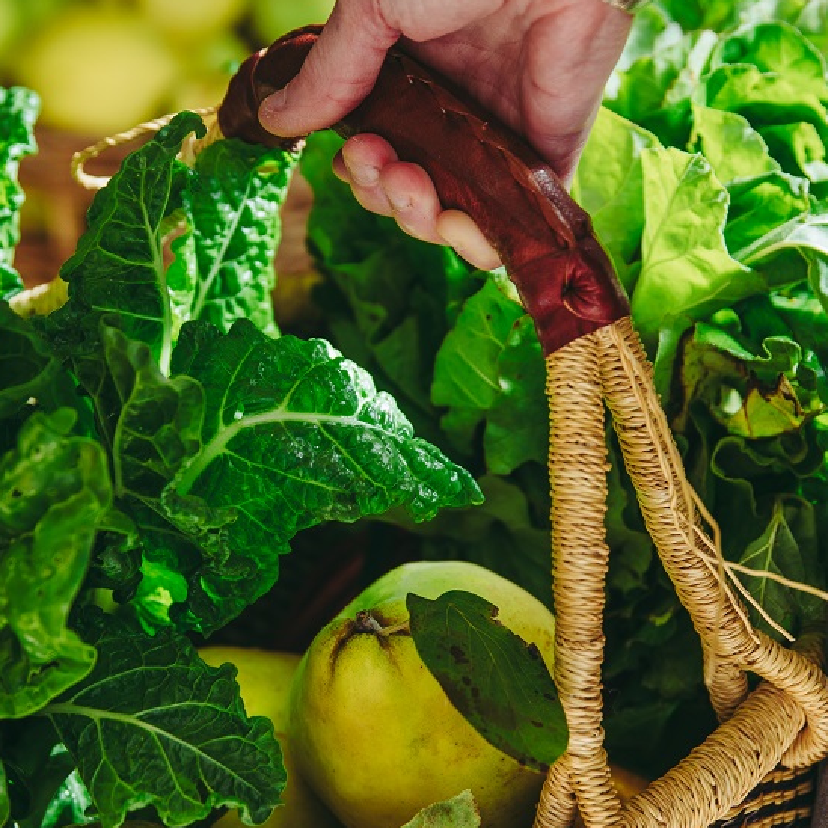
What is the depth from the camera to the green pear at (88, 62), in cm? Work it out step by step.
Edges: (15, 67), (179, 67)
Real size across the view ≈ 14.4 cm
Size in pixels = 179 − 15 = 164 px
Focal length ≈ 1830 px
Distance from the camera = focal length × real size / size in pixels = 1830 × 14.4 / 164 = 160.7 cm
